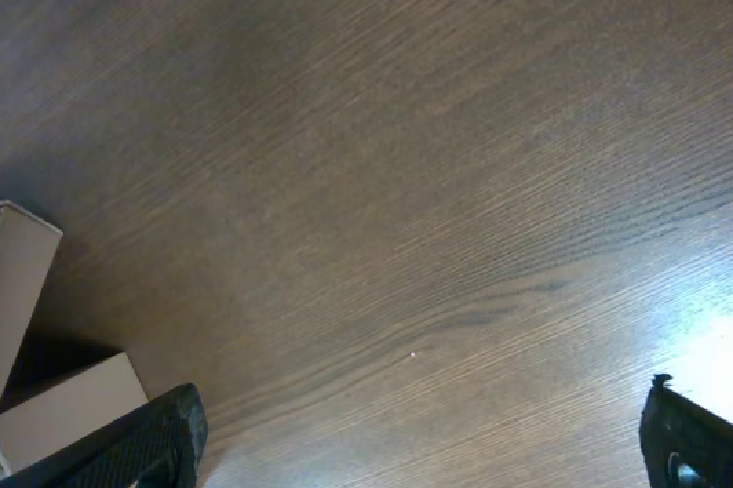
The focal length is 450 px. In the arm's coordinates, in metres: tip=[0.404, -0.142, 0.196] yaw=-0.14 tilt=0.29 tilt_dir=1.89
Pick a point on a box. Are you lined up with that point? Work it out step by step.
Box: pixel (95, 394)
Going straight down, the gripper lands at: (466, 245)
Gap right in the image ≈ -0.266 m
Gap up in the image ≈ -0.115 m
Image right, in the arm's axes = (cos(yaw), sin(yaw)) = (cos(-0.14), sin(-0.14)) = (0.990, -0.140)
Image up, in the arm's axes = (-sin(yaw), cos(yaw)) = (0.140, 0.990)
Move = gap right × image right + gap up × image up = -0.266 × (0.990, -0.140) + (-0.115) × (0.140, 0.990) = (-0.279, -0.077) m
Goal = tip + move = (0.404, -0.142) + (-0.279, -0.077) = (0.125, -0.219) m
Distance to move = √((-0.279)² + (-0.077)²) = 0.289 m
Lined up (within 0.02 m)? 0.289 ≥ 0.02, so no
